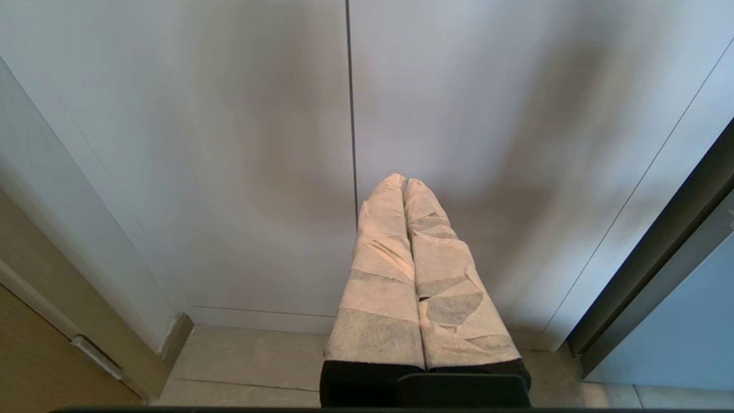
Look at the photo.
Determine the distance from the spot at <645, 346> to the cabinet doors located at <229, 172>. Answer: 926 millimeters.
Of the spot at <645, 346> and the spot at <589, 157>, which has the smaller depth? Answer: The spot at <589, 157>.
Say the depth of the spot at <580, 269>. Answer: 782 millimeters.
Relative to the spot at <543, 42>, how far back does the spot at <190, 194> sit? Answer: 235 millimeters.
